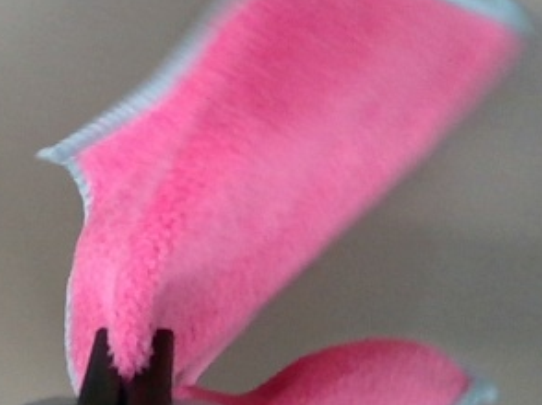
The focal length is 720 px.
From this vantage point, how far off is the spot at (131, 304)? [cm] 15.9
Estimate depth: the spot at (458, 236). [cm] 31.4
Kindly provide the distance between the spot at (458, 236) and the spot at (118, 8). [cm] 17.0
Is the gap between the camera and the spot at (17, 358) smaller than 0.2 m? no
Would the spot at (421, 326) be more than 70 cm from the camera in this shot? no
